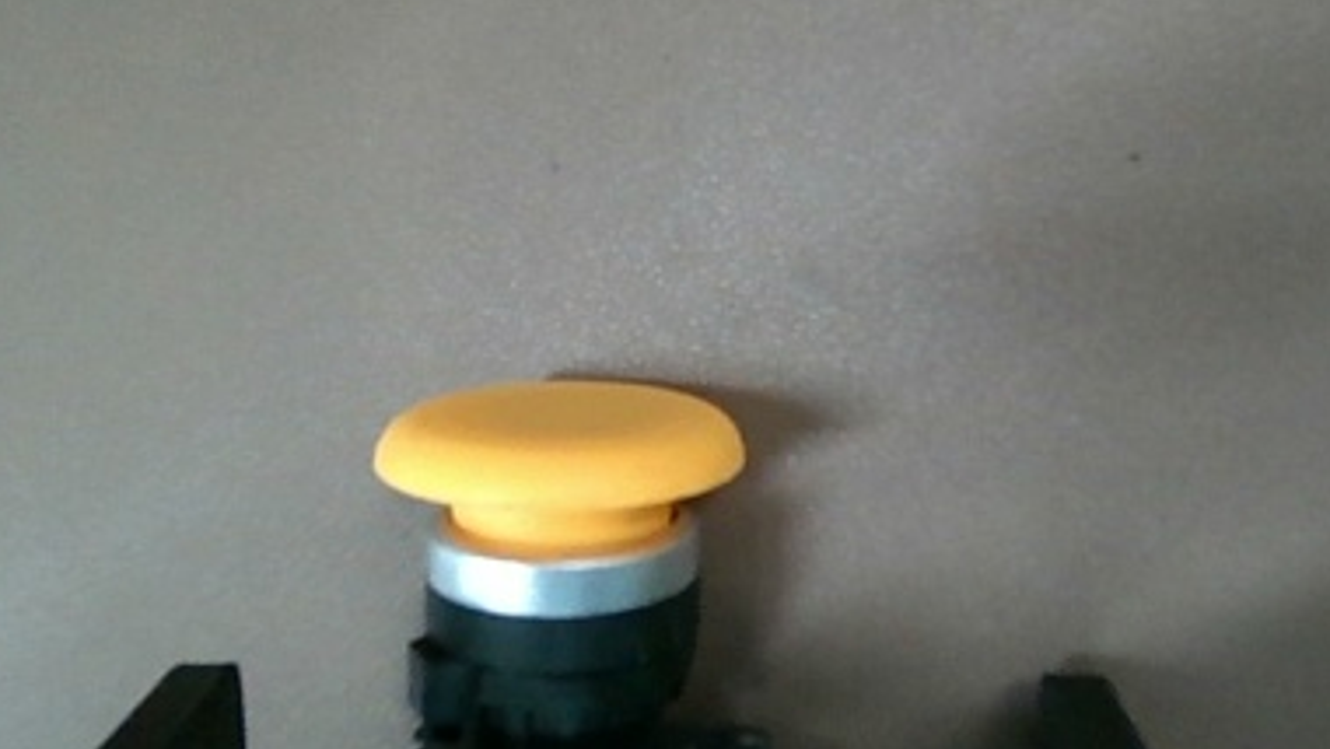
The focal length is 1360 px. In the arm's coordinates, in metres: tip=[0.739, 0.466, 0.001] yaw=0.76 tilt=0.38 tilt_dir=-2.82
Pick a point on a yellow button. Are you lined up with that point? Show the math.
Yellow button: pixel (551, 712)
Going straight down, the gripper lands at: (654, 701)
Gap right in the image ≈ 0.001 m
Gap up in the image ≈ 0.008 m
Image right, in the arm's axes = (cos(yaw), sin(yaw)) = (cos(0.76), sin(0.76)) = (0.725, 0.689)
Image up, in the arm's axes = (-sin(yaw), cos(yaw)) = (-0.689, 0.725)
Move = gap right × image right + gap up × image up = 0.001 × (0.725, 0.689) + 0.008 × (-0.689, 0.725) = (-0.005, 0.006) m
New position = tip + move = (0.739, 0.466) + (-0.005, 0.006) = (0.734, 0.472) m
Distance to move = √((-0.005)² + 0.006²) = 0.008 m
Lined up (within 0.02 m)? 0.008 < 0.02, so yes
